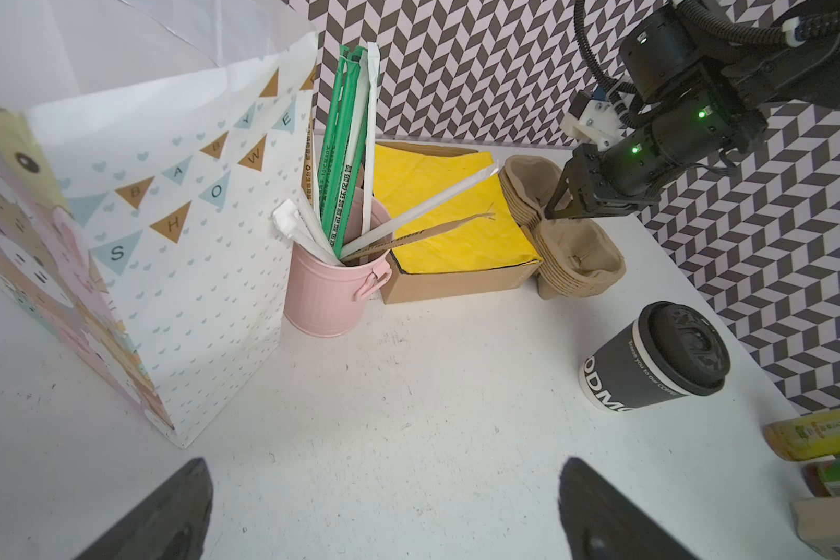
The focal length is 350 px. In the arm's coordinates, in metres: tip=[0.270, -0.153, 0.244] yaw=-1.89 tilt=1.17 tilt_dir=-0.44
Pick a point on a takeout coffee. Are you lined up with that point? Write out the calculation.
Takeout coffee: at (661, 362)
Where the gripper would land, going straight down: (297, 549)
Error right in the picture ~ 0.314 m
Error up in the picture ~ 0.130 m
Picture right, in the arm's axes = (cos(yaw), sin(yaw)) = (cos(-1.89), sin(-1.89)) = (-0.314, -0.949)
Picture up, in the arm's axes = (-sin(yaw), cos(yaw)) = (0.949, -0.314)
Move = error right * picture right + error up * picture up = 0.314 * (-0.314, -0.949) + 0.130 * (0.949, -0.314) = (0.025, -0.339) m
New position = tip + move = (0.270, -0.153) + (0.025, -0.339) = (0.295, -0.492) m
Length of the move = sqrt(0.025**2 + (-0.339)**2) = 0.340 m
Lined up (within 0.02 m)? 0.340 >= 0.02, so no
